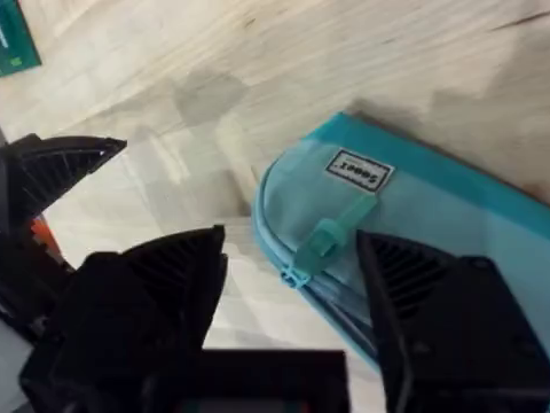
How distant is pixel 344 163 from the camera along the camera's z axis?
0.233m

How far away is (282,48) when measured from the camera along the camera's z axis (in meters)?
0.280

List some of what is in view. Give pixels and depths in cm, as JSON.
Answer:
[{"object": "small label", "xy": [356, 172], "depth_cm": 22.6}]

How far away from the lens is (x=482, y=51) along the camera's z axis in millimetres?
204

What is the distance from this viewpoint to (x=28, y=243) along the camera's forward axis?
0.276m

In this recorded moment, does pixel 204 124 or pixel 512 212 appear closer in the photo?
pixel 512 212

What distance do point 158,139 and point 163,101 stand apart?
4.6 cm

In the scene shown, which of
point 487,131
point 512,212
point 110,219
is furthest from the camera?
point 110,219

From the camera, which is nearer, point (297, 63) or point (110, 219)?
point (297, 63)

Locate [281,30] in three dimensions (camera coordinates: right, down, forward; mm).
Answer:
(4, -116, 275)

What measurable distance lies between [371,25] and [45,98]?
0.486 metres

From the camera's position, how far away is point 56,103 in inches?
21.41

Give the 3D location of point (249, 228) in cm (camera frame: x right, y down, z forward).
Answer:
(-2.4, 2.1, 38.9)

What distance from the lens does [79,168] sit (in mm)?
246

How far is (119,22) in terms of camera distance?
385 millimetres

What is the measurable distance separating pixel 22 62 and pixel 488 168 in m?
0.570

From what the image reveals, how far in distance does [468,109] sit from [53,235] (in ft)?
2.512

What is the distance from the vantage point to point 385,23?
229 millimetres
